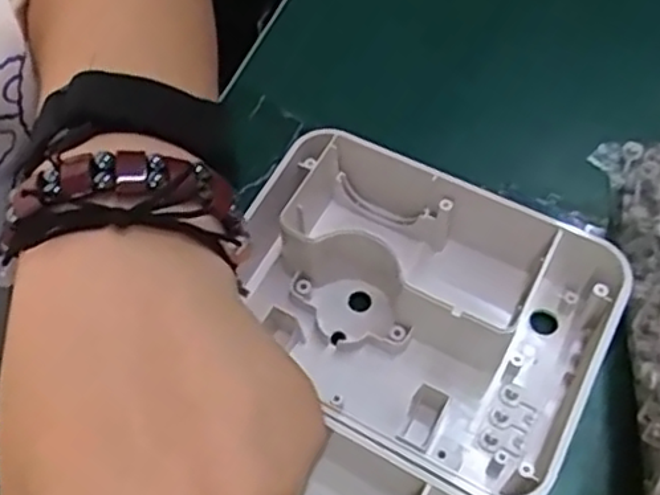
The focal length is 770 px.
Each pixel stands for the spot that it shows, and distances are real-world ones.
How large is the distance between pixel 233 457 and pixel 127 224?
6.2 centimetres

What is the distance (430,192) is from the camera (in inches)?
11.33

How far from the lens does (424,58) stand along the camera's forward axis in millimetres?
928

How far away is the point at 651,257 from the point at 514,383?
0.219ft

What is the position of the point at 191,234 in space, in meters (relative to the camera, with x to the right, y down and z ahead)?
(-0.036, -0.003, 0.198)

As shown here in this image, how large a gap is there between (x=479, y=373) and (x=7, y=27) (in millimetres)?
200

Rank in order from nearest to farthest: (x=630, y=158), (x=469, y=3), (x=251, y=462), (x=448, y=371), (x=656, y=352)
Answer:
(x=251, y=462), (x=656, y=352), (x=448, y=371), (x=630, y=158), (x=469, y=3)

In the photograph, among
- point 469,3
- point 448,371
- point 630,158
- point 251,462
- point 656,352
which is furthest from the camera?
point 469,3

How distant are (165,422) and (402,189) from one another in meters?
0.151

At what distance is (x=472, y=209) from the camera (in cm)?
28.6

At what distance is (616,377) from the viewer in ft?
0.924

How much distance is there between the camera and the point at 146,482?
0.167 m

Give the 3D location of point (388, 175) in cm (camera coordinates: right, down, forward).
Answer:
(2.2, -2.7, 29.1)

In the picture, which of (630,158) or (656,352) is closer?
(656,352)

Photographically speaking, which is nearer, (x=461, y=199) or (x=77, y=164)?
(x=77, y=164)

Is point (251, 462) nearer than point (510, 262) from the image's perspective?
Yes

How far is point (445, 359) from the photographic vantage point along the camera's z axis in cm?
28.5

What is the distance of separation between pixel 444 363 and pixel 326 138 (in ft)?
0.307

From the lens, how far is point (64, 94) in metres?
0.211

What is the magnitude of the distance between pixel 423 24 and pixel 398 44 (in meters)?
0.058

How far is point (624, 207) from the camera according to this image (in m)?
0.316

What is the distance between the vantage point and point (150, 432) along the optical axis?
6.71 inches

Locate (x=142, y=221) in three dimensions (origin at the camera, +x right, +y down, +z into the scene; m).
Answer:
(-0.047, -0.006, 0.190)
